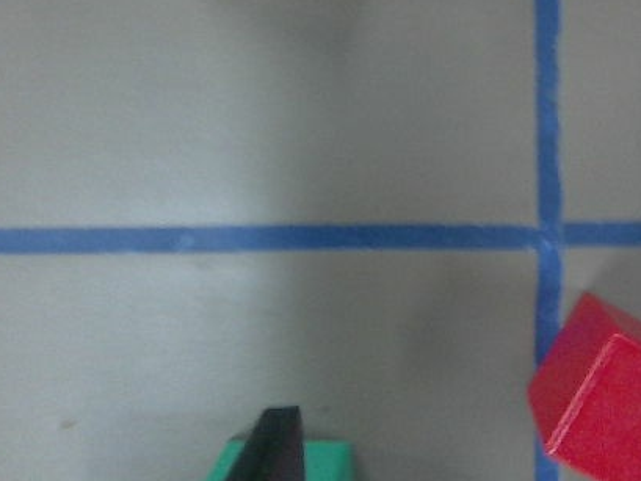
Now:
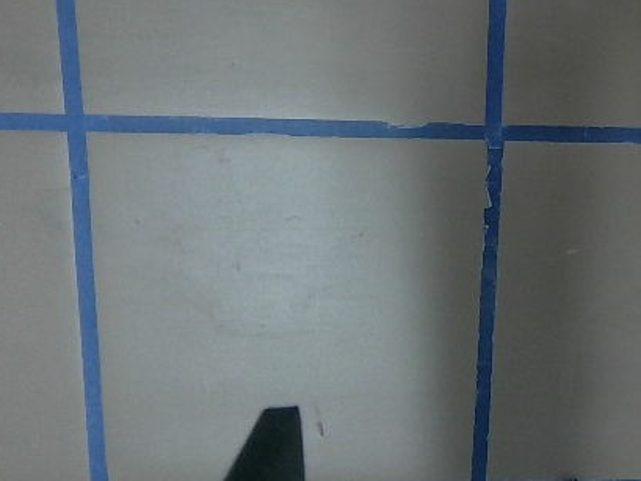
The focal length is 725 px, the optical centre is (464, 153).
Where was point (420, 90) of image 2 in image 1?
out of view
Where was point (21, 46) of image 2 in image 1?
out of view
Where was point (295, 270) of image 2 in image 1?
out of view
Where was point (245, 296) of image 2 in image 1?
out of view
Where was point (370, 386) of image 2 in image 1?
out of view
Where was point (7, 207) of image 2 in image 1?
out of view
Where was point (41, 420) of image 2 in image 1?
out of view
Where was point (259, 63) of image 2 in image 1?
out of view
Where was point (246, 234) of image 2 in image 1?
out of view
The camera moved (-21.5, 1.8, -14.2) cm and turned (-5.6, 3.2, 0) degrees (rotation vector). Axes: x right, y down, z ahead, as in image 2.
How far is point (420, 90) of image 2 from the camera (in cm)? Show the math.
In image 1: out of view, so can't triangulate
Depth by eye ≈ 42.5 cm
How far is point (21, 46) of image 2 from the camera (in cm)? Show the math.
In image 1: out of view, so can't triangulate
Depth by eye ≈ 40.3 cm
